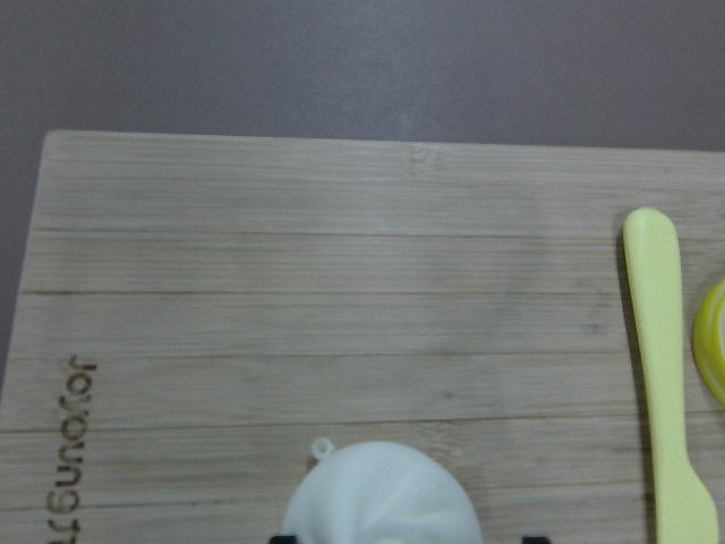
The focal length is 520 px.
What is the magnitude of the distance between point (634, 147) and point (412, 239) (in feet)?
0.402

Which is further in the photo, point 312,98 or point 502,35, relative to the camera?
point 502,35

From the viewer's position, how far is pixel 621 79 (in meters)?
0.253

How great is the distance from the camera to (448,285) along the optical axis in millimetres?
197

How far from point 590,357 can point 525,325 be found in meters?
0.027

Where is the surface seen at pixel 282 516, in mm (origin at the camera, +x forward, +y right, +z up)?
(168, -26, -79)

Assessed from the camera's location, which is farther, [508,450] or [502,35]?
[502,35]

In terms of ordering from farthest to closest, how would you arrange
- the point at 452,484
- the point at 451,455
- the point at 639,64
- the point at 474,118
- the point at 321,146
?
the point at 639,64, the point at 474,118, the point at 321,146, the point at 451,455, the point at 452,484

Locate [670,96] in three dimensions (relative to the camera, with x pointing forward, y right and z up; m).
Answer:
(0.254, 0.149, 0.084)

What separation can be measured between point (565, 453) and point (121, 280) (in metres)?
0.167

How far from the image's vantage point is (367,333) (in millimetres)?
188

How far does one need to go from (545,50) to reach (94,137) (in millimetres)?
205

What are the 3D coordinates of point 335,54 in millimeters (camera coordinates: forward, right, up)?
(237, -13, 97)

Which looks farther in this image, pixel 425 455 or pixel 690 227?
pixel 690 227

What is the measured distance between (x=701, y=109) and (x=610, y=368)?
0.488 feet

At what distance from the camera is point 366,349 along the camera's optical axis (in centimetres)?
18.6

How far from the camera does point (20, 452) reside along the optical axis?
163 millimetres

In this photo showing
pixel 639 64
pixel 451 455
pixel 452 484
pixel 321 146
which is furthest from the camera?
pixel 639 64

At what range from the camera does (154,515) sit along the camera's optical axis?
0.163 meters

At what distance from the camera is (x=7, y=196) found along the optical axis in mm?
197

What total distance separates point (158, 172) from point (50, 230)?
0.042 meters

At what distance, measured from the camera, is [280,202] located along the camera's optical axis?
0.653ft

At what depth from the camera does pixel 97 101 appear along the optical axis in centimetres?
21.4
